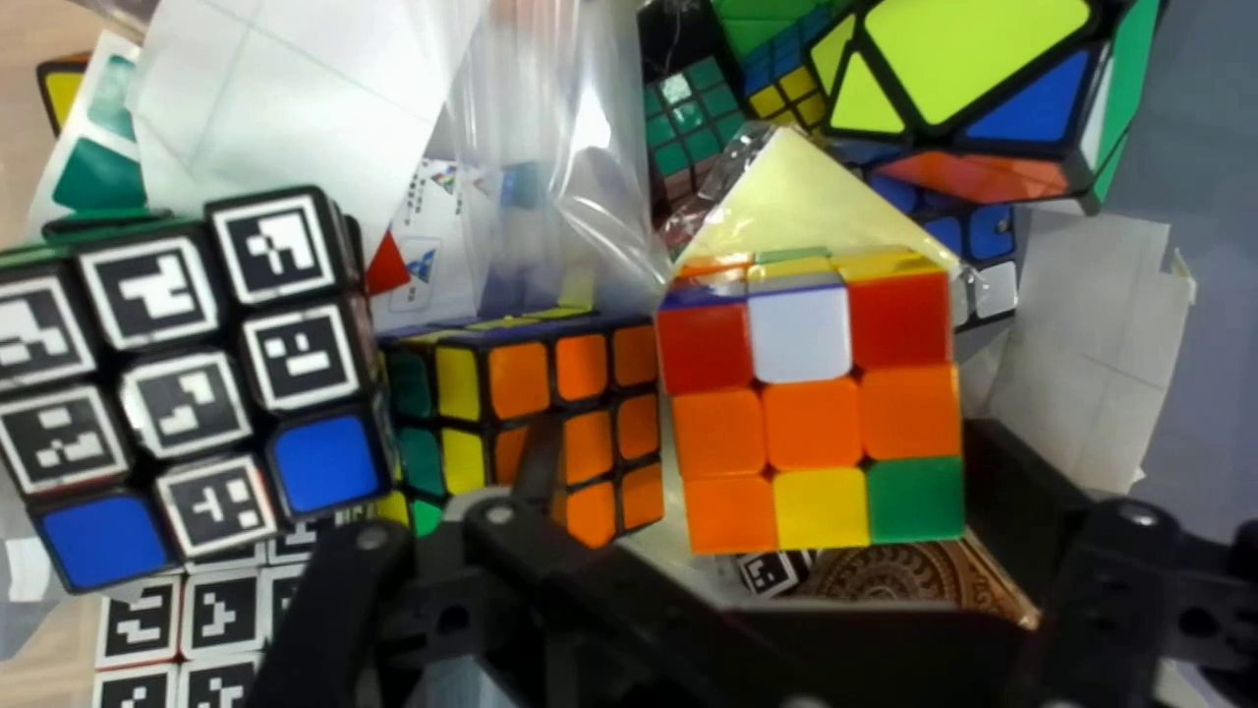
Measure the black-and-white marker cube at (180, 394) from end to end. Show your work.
Real span ≈ 1.5 cm
Edges: (170, 358), (197, 453)
Apparent span = √((197 − 170)² + (453 − 358)²) = 99 px
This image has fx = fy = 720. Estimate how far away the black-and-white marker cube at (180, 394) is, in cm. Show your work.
Distance = focal length × real span ÷ apparent span = 720 × 1.5 ÷ 99 = 10.9 cm
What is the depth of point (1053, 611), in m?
0.087
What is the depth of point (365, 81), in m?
0.159
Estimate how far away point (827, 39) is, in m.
0.189
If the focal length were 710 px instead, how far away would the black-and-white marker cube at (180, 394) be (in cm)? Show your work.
Distance = focal length × real span ÷ apparent span = 710 × 1.5 ÷ 99 = 10.8 cm
